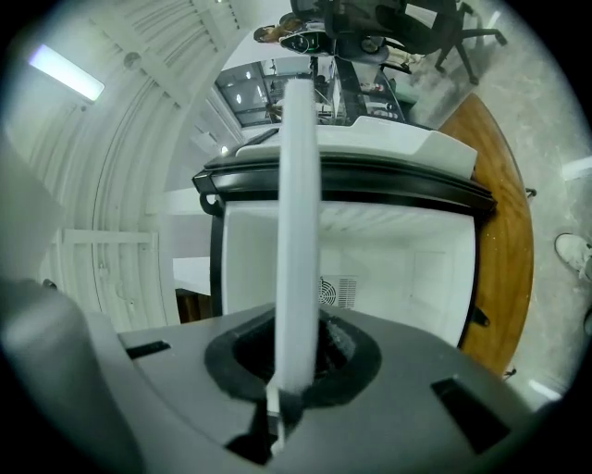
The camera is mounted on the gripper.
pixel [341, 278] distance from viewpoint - 34.7 cm
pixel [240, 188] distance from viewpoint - 15.1 cm
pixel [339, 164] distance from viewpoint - 13.2 cm
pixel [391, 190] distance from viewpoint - 13.6 cm
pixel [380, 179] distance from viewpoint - 13.2 cm
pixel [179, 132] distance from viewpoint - 120.7 cm
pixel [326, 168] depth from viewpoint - 13.4 cm
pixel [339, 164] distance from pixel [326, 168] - 1.4 cm
